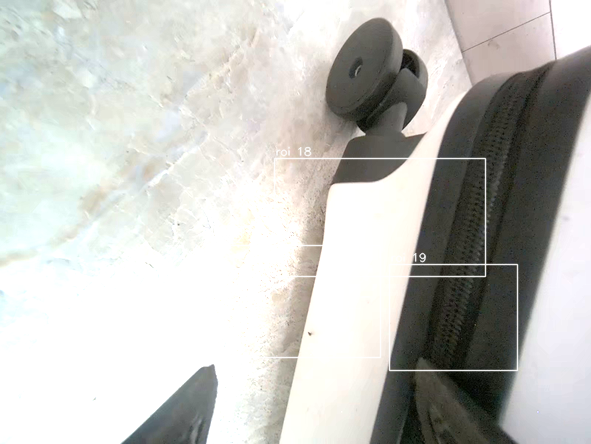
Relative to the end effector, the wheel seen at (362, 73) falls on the right.
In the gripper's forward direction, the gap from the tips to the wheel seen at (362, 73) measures 12.9 centimetres.
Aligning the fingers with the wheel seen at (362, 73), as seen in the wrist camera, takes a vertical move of 10.3 centimetres up.
